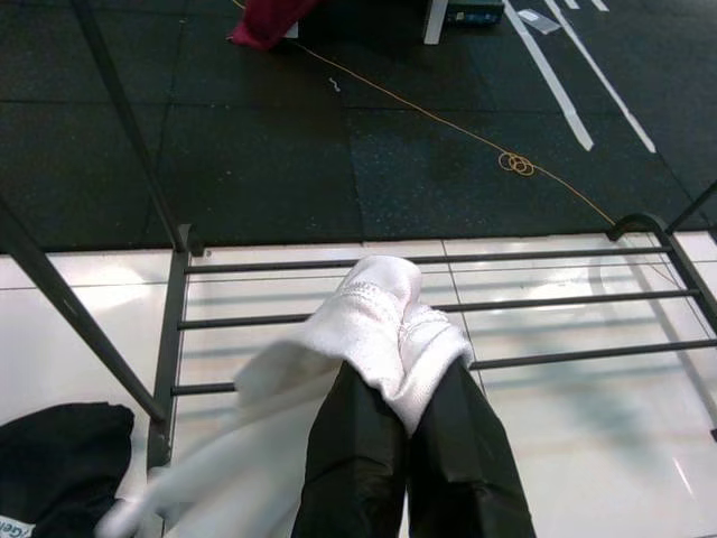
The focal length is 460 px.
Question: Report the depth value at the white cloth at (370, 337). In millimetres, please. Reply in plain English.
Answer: Depth: 81mm.

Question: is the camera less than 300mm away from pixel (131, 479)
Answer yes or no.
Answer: No.

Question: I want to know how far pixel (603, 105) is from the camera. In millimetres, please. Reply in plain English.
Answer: Roughly 1361mm.

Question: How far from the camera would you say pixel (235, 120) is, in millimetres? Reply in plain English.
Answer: Around 1133mm.

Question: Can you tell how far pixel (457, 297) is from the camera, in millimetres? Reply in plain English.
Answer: It's about 938mm away.

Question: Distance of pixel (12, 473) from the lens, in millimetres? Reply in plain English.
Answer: 649mm from the camera.

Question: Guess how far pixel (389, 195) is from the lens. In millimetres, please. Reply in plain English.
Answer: Its depth is about 1055mm.

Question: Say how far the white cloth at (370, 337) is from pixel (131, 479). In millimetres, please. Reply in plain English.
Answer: Approximately 773mm.

